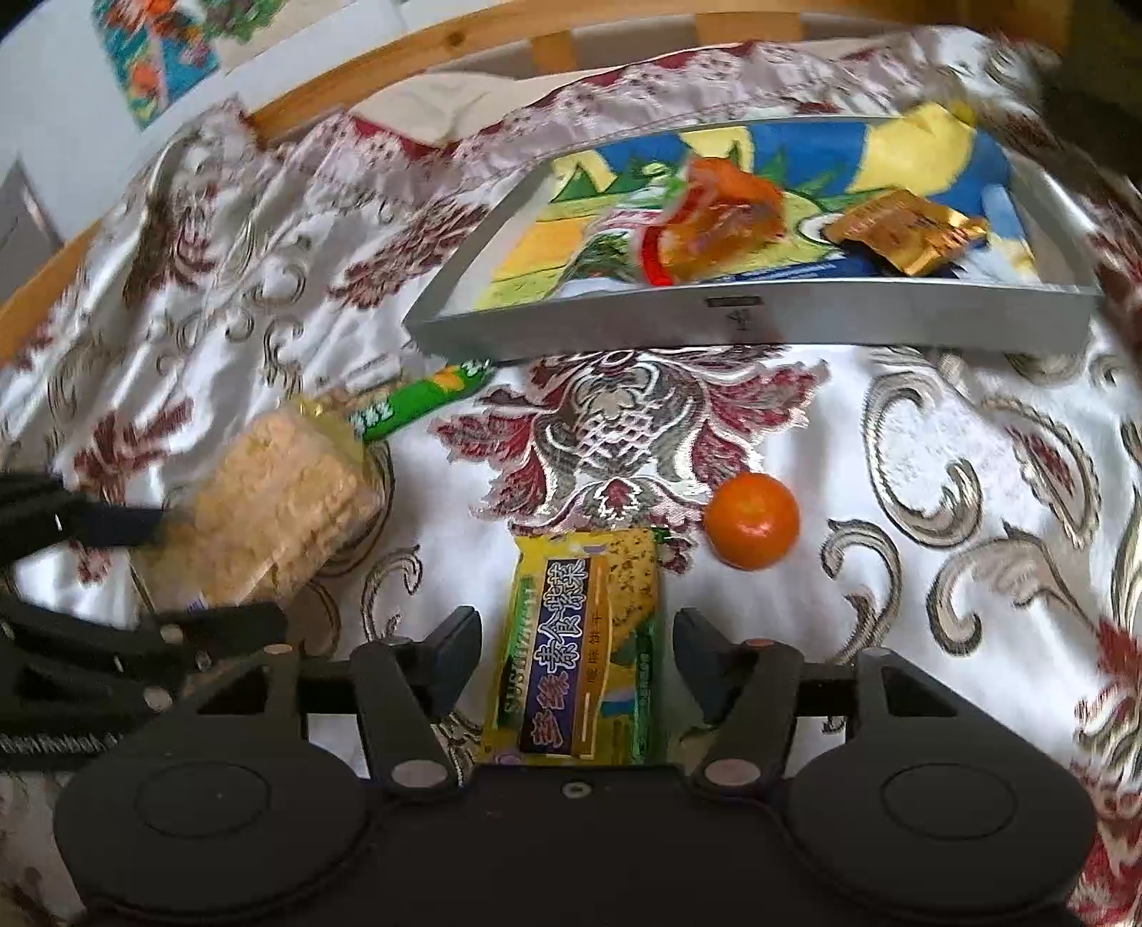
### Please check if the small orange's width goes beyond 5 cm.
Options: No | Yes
No

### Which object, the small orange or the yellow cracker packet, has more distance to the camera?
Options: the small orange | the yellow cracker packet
the small orange

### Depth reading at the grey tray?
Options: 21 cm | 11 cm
21 cm

